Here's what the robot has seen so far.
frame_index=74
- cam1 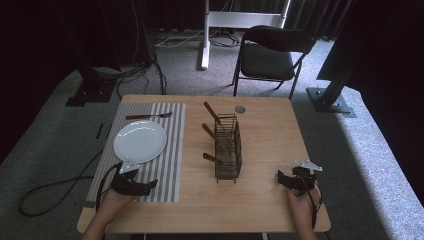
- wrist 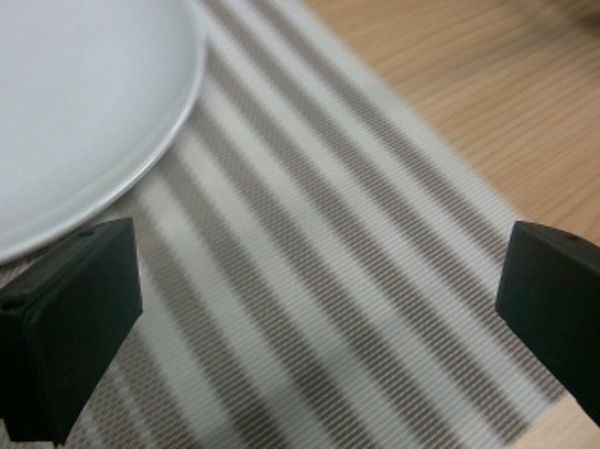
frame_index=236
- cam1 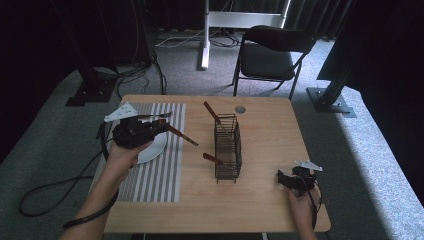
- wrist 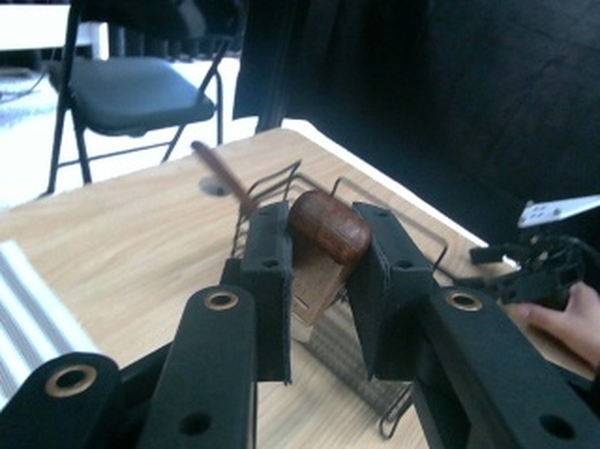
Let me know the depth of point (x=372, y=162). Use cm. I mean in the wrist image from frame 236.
162.6 centimeters

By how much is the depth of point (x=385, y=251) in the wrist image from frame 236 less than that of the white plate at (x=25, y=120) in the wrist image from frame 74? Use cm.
8.2 centimeters

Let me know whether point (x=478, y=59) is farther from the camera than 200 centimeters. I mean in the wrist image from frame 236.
no

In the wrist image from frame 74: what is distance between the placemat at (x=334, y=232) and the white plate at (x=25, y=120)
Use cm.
13.9 centimeters

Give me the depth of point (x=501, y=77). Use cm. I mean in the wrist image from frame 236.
122.8 centimeters

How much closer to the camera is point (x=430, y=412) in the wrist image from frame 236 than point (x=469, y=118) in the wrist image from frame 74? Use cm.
12.7 centimeters

